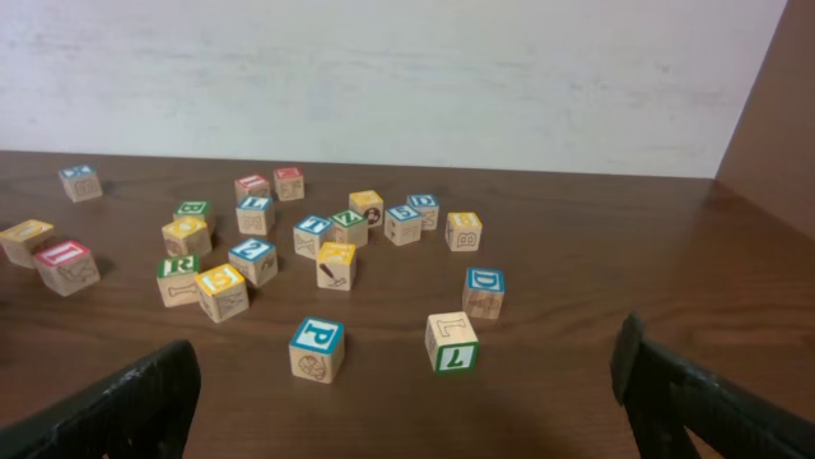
In the camera view, does sliding the yellow-faced cube at <222, 282> toward the green-lettered cube at <451, 339> mean moving it right or left?

Right

To move the yellow-faced cube at <222, 282> away from the middle of the image, do I slide it right or left?

Left

